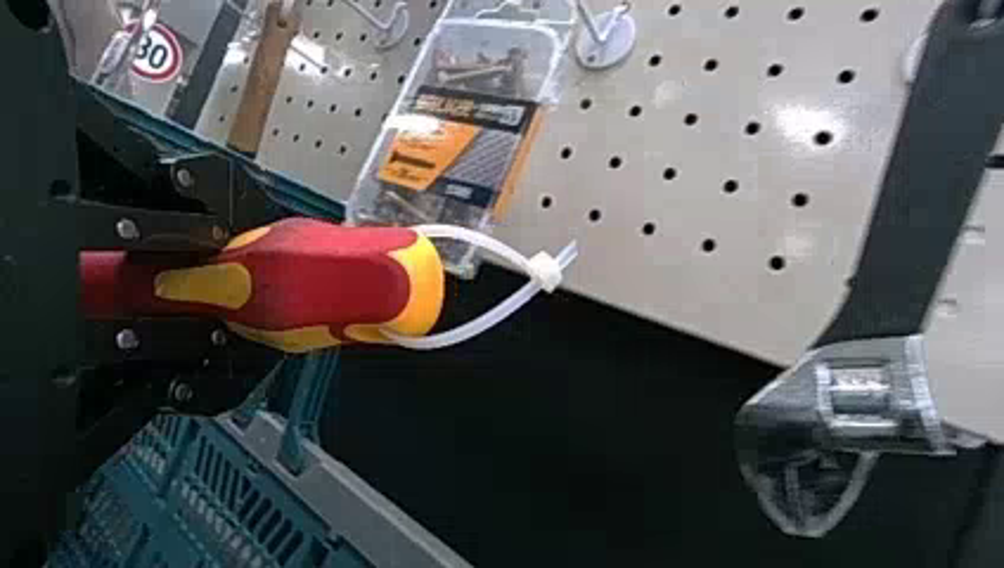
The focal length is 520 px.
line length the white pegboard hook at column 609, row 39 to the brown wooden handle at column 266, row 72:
8.0 inches
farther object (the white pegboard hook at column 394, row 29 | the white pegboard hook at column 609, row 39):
The white pegboard hook at column 394, row 29
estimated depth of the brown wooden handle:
12.1 inches
